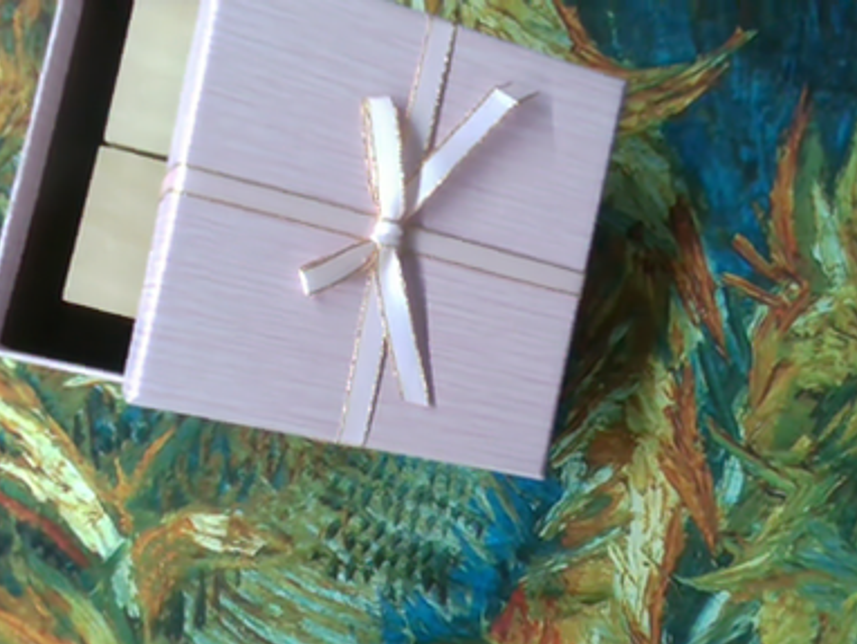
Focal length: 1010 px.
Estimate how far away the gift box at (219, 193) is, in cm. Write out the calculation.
Actual span ≈ 20.3 cm
Edges: (24, 153), (582, 269)
Span in pixels = √((582 − 24)² + (269 − 153)²) = 570 px
Distance = focal length × actual span / span in pixels = 1010 × 20.3 / 570 = 36.0 cm
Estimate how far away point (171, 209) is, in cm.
32.6
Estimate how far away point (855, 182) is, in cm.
42.9
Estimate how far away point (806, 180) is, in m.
0.429
